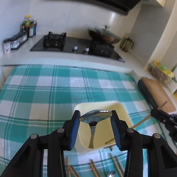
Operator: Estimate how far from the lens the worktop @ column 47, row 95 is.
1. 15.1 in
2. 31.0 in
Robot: 1. 15.1 in
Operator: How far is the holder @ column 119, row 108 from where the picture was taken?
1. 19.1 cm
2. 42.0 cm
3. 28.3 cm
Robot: 3. 28.3 cm
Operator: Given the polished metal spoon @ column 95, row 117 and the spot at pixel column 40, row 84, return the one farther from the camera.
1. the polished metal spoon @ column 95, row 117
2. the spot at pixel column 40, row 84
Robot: 2. the spot at pixel column 40, row 84
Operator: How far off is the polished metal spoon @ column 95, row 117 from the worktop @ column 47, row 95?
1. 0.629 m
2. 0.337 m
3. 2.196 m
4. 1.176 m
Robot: 2. 0.337 m
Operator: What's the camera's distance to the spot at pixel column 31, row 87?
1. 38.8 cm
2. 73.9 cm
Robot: 1. 38.8 cm
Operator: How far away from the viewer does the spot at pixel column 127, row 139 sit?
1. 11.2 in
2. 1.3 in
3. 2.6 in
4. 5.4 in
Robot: 3. 2.6 in
